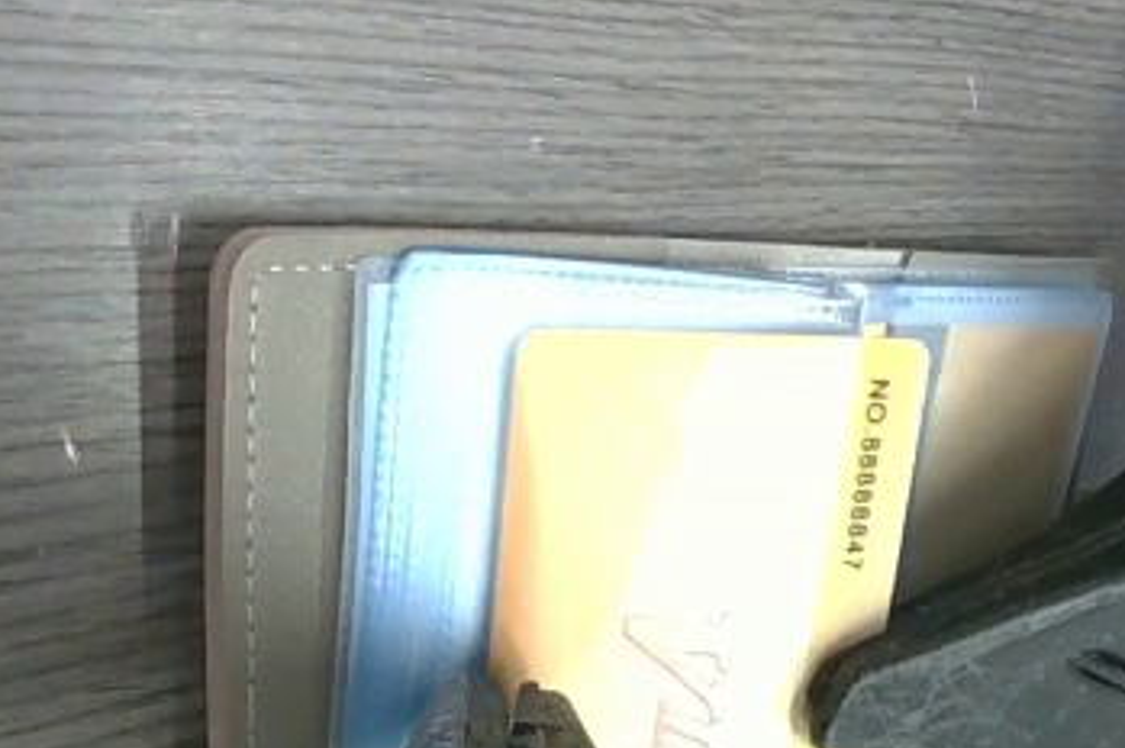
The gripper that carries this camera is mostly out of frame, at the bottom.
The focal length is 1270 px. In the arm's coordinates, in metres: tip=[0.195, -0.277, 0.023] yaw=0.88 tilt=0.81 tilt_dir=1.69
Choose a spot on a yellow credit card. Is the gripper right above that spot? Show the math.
Yellow credit card: at (704, 514)
Where the gripper would land: (449, 683)
Offset right in the picture ≈ 0.029 m
Offset up in the picture ≈ 0.020 m
Picture right, in the arm's axes = (cos(yaw), sin(yaw)) = (cos(0.88), sin(0.88)) = (0.637, 0.771)
Picture up, in the arm's axes = (-sin(yaw), cos(yaw)) = (-0.771, 0.637)
Move = offset right · picture right + offset up · picture up = 0.029 · (0.637, 0.771) + 0.020 · (-0.771, 0.637) = (0.003, 0.035) m
Goal = tip + move = (0.195, -0.277) + (0.003, 0.035) = (0.198, -0.242) m
Length of the move = √(0.003² + 0.035²) = 0.035 m
Lined up (within 0.02 m)? 0.035 ≥ 0.02, so no
